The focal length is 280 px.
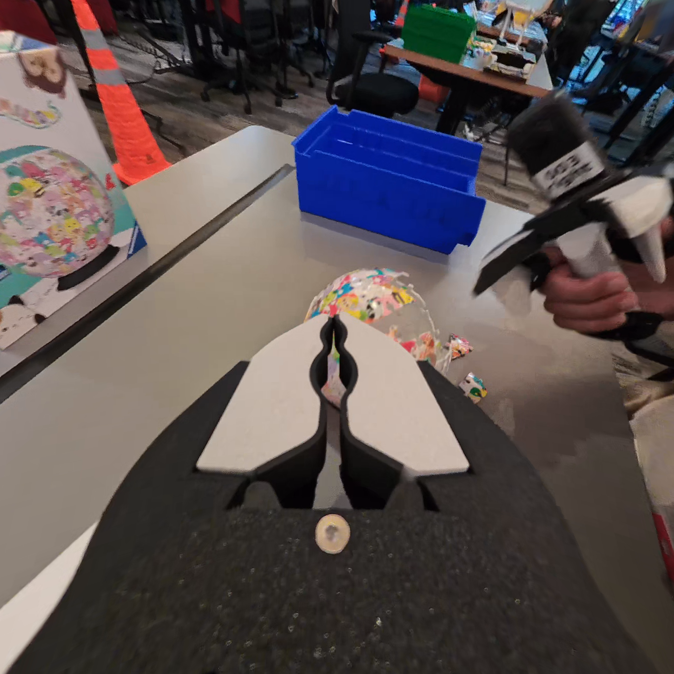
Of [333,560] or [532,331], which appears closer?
[333,560]

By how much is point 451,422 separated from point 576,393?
0.368 meters

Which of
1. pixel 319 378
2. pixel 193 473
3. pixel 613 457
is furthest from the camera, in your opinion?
pixel 613 457

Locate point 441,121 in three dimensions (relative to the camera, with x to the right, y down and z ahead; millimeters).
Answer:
(536, -1106, 1455)

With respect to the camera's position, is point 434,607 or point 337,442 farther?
point 337,442

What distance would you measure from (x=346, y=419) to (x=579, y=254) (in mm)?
250

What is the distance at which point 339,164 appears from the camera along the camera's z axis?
15.62 inches

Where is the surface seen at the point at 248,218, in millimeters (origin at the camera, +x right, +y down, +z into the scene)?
(-141, -188, 448)

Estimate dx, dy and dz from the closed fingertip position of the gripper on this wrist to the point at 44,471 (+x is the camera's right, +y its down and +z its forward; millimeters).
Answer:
(-227, 114, 77)

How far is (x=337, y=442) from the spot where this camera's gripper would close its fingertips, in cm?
16.3

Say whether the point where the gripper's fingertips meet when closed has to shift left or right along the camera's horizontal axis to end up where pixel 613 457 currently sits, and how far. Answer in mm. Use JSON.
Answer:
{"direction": "right", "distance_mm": 289}

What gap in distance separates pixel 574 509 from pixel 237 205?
1.876 ft

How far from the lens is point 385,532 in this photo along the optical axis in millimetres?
49

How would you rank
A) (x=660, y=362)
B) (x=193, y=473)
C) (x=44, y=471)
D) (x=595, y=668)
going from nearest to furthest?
(x=595, y=668) < (x=193, y=473) < (x=44, y=471) < (x=660, y=362)

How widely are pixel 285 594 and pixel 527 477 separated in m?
0.053

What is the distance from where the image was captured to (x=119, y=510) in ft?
0.183

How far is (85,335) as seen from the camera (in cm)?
29.2

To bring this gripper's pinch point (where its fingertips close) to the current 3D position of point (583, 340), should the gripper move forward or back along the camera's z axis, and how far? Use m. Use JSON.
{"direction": "forward", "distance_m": 0.248}

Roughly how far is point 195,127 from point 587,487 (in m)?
2.797

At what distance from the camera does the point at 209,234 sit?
41.3 cm

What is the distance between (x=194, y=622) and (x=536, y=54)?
2333mm

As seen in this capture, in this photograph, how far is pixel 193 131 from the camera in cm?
206.3

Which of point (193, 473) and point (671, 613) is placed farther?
point (671, 613)

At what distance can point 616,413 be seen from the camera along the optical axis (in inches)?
12.87

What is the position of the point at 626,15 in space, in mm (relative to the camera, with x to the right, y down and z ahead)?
(3438, -3822, 3359)

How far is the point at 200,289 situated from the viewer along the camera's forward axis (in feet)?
1.146

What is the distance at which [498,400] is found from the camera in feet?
1.035
